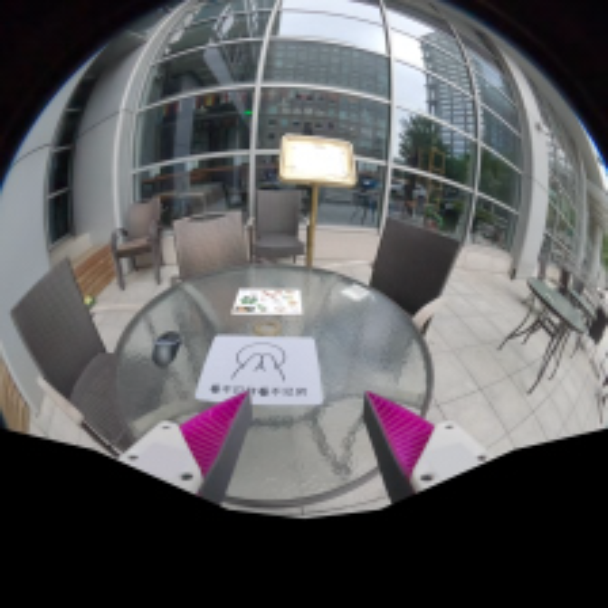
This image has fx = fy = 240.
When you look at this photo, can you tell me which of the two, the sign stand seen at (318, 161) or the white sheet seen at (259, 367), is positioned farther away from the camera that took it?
The sign stand is more distant.
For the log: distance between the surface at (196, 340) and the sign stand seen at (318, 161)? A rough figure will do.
About 1.1 meters.
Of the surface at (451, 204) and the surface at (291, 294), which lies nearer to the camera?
The surface at (291, 294) is the nearer one.
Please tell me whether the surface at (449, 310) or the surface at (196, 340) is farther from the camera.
My answer is the surface at (449, 310).
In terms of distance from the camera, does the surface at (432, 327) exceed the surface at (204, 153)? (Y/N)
N
